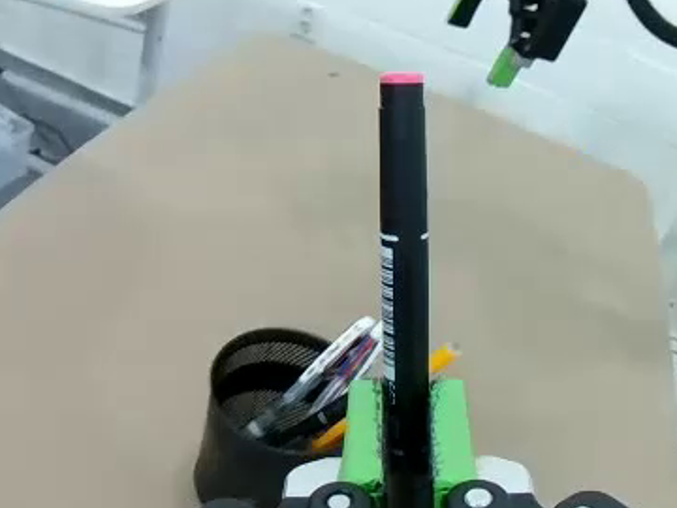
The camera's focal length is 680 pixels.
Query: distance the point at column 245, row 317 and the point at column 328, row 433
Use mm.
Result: 176
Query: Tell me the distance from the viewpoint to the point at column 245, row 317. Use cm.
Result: 51
